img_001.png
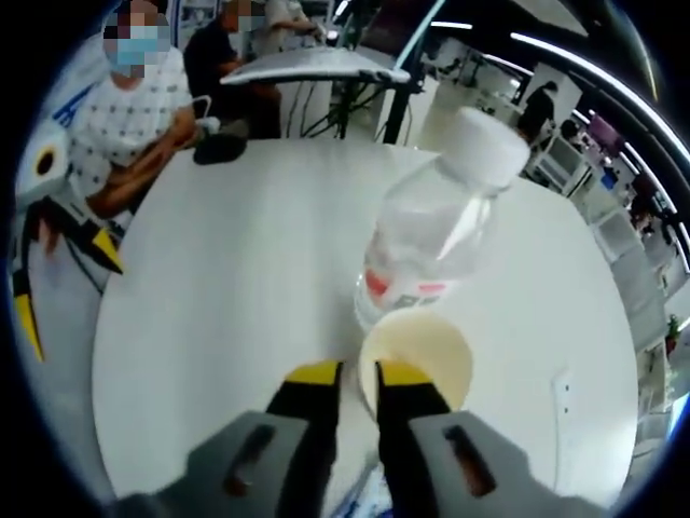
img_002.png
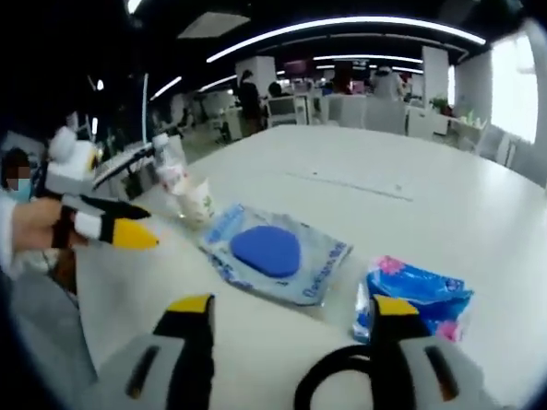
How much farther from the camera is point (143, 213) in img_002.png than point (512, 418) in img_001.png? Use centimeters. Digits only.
10.7
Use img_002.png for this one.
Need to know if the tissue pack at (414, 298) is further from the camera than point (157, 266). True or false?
False
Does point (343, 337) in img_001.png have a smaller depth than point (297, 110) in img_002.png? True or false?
True
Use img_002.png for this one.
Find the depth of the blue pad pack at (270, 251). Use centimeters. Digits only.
24.9
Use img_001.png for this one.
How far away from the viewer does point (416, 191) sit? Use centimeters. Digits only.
9.5
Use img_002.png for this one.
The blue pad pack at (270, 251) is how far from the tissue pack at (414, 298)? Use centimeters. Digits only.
18.4
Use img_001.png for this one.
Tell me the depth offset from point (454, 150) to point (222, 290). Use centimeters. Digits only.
11.9
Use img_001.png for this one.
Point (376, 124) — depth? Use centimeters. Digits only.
164.9
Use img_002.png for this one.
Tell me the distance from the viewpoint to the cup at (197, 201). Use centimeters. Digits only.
30.9
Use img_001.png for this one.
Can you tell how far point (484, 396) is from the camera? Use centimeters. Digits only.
16.9
